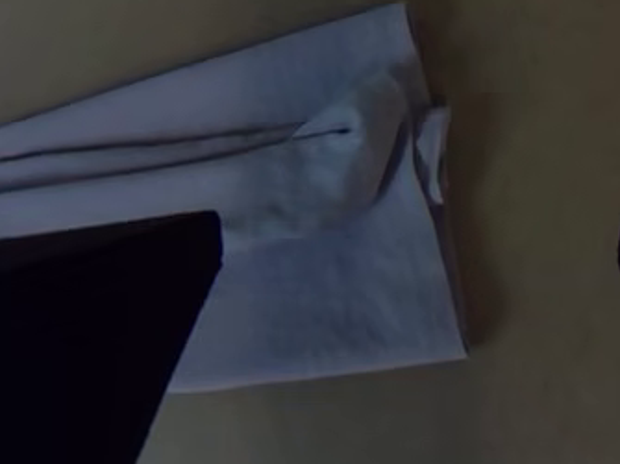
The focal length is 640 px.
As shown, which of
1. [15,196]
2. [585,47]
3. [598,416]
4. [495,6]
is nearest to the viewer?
[598,416]

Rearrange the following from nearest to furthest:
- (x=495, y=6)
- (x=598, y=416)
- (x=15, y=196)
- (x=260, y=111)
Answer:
(x=598, y=416)
(x=495, y=6)
(x=260, y=111)
(x=15, y=196)

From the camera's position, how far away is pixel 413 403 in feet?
0.941

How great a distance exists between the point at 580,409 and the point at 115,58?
333 millimetres

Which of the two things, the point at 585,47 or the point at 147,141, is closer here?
the point at 585,47

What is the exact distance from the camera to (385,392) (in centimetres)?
29.2

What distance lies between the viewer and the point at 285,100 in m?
0.332

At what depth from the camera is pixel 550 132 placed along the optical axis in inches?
11.09

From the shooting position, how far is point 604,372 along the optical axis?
0.257 m

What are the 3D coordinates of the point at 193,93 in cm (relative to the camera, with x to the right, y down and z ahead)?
(-6.7, -7.6, 35.3)

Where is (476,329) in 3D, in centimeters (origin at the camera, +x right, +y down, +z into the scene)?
(7.3, 4.6, 28.1)

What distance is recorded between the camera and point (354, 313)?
30.2 cm

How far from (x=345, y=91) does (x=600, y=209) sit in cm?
14.0

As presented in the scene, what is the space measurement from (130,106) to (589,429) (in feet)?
0.993

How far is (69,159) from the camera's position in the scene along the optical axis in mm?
378

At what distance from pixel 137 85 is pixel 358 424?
229 millimetres

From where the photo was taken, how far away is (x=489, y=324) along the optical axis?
0.918 feet

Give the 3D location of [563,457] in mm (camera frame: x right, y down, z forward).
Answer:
(106, 107, 258)

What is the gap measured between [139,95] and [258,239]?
120 millimetres

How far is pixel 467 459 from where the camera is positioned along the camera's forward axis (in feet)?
0.898

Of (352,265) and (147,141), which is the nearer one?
(352,265)

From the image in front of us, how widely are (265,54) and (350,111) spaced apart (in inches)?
2.52

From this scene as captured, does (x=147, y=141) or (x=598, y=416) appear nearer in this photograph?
(x=598, y=416)
